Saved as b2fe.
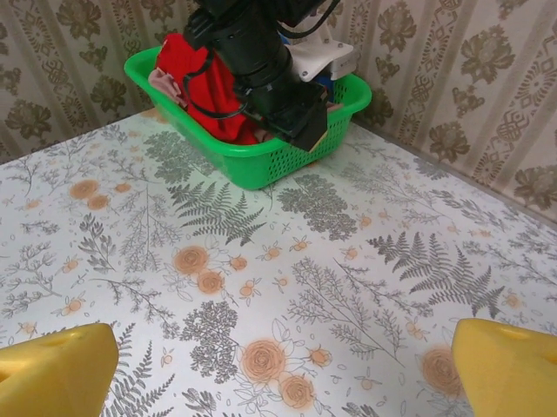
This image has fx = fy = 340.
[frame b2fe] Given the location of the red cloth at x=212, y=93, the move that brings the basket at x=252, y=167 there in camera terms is 45 millimeters left, 83 millimeters up and 30 millimeters back.
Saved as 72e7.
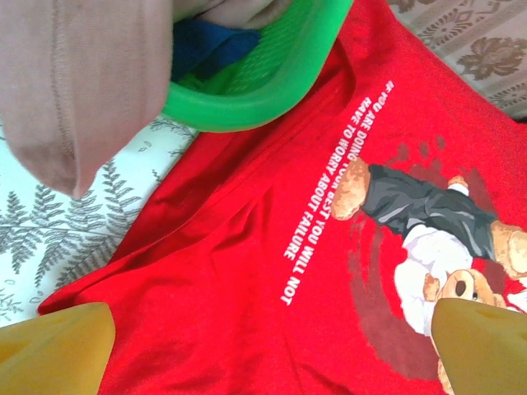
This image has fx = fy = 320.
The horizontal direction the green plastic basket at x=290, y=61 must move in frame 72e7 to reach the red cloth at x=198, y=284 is left.
